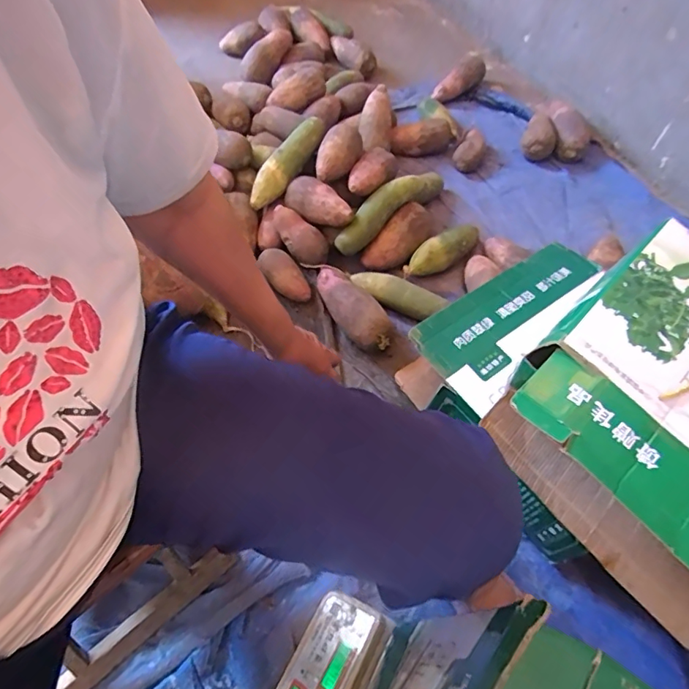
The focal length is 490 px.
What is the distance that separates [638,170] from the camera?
108.0 cm

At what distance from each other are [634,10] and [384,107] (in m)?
0.498

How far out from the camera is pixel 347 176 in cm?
89.1

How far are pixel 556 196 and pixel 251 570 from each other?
930 millimetres

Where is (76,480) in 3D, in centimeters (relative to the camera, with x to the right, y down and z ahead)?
(-15.5, 7.9, 28.6)

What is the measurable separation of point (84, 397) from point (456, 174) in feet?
3.210

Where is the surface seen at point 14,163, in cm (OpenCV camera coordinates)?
(-13.6, -7.5, 20.4)

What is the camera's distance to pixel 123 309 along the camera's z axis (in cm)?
27.3

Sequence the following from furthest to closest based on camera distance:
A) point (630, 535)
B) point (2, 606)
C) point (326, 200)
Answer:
point (326, 200)
point (630, 535)
point (2, 606)

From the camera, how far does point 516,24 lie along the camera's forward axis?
1.156 m

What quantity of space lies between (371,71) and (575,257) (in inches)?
28.29

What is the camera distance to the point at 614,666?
12.73 inches

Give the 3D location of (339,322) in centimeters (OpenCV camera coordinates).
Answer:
(-0.8, -3.7, 81.9)

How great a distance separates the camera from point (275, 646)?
61.7cm

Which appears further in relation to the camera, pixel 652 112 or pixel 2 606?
pixel 652 112

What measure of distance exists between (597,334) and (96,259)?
1.561 feet

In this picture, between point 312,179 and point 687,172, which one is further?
point 687,172

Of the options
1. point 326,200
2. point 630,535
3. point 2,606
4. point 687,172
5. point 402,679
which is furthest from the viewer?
point 687,172

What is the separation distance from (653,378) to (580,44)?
0.882m

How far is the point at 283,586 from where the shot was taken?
65.4cm

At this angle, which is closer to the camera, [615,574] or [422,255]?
[615,574]

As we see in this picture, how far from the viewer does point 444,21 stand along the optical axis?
4.307 feet

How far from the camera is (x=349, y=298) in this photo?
0.807 m
